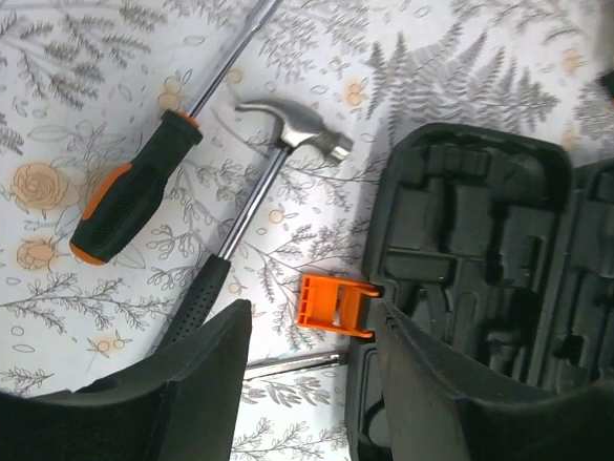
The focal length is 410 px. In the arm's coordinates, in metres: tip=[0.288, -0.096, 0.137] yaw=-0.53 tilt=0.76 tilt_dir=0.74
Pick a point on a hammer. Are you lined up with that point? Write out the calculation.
Hammer: pixel (303, 128)
Spot straight below the gripper: (262, 255)
Error right in the picture ≈ 0.024 m
Error up in the picture ≈ 0.079 m
Picture right, in the arm's axes = (cos(yaw), sin(yaw)) = (cos(-0.53), sin(-0.53)) = (0.863, -0.506)
Picture up, in the arm's axes = (-sin(yaw), cos(yaw)) = (0.506, 0.863)
Move = error right × picture right + error up × picture up = 0.024 × (0.863, -0.506) + 0.079 × (0.506, 0.863) = (0.061, 0.056) m
New position = tip + move = (0.288, -0.096) + (0.061, 0.056) = (0.349, -0.040) m
Length of the move = √(0.061² + 0.056²) = 0.083 m
Lined up (within 0.02 m)? 0.083 ≥ 0.02, so no
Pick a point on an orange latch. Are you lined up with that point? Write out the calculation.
Orange latch: pixel (332, 299)
Spot straight below the gripper: (262, 255)
Error right in the picture ≈ 0.045 m
Error up in the picture ≈ -0.032 m
Picture right, in the arm's axes = (cos(yaw), sin(yaw)) = (cos(-0.53), sin(-0.53)) = (0.863, -0.506)
Picture up, in the arm's axes = (-sin(yaw), cos(yaw)) = (0.506, 0.863)
Move = error right × picture right + error up × picture up = 0.045 × (0.863, -0.506) + (-0.032) × (0.506, 0.863) = (0.023, -0.050) m
New position = tip + move = (0.288, -0.096) + (0.023, -0.050) = (0.311, -0.146) m
Length of the move = √(0.023² + (-0.050)²) = 0.055 m
Lined up (within 0.02 m)? 0.055 ≥ 0.02, so no
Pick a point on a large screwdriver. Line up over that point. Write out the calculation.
Large screwdriver: pixel (128, 196)
Spot straight below the gripper: (262, 255)
Error right in the picture ≈ -0.075 m
Error up in the picture ≈ 0.039 m
Picture right, in the arm's axes = (cos(yaw), sin(yaw)) = (cos(-0.53), sin(-0.53)) = (0.863, -0.506)
Picture up, in the arm's axes = (-sin(yaw), cos(yaw)) = (0.506, 0.863)
Move = error right × picture right + error up × picture up = -0.075 × (0.863, -0.506) + 0.039 × (0.506, 0.863) = (-0.045, 0.072) m
New position = tip + move = (0.288, -0.096) + (-0.045, 0.072) = (0.243, -0.024) m
Length of the move = √((-0.045)² + 0.072²) = 0.085 m
Lined up to begin with (within 0.02 m)? 0.085 ≥ 0.02, so no
